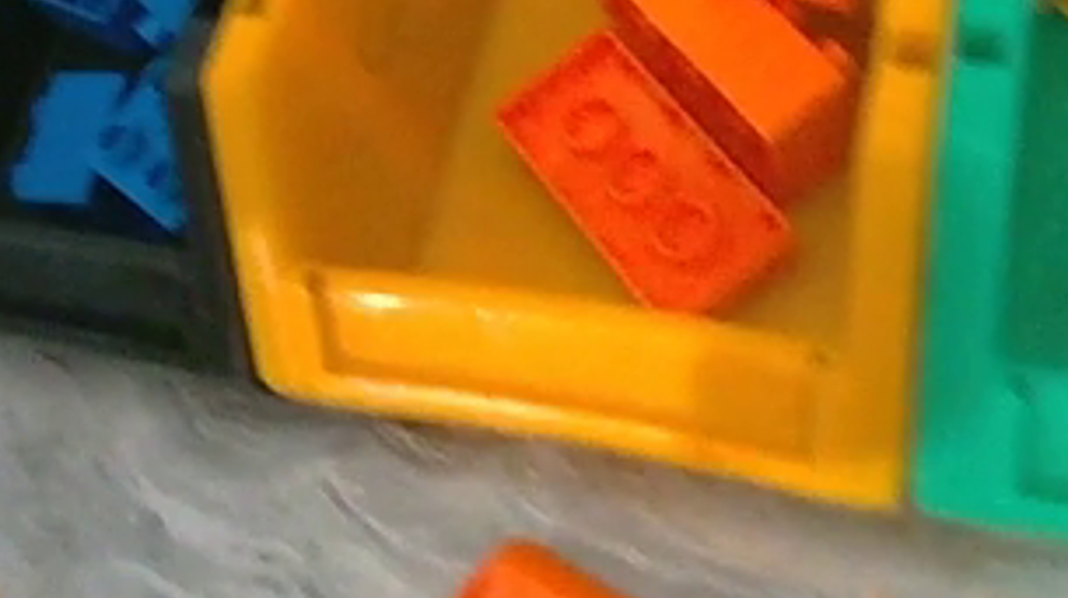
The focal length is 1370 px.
Does moving the blue lego at pixel column 54, row 176 to the image centre require decreasing its x-coordinate?
A: yes
B: no
Answer:
B: no
If the picture were rotated 90 degrees to the left, would the blue lego at pixel column 54, row 176 sit below or above the orange brick at pixel column 677, row 215?
A: below
B: above
Answer:
A: below
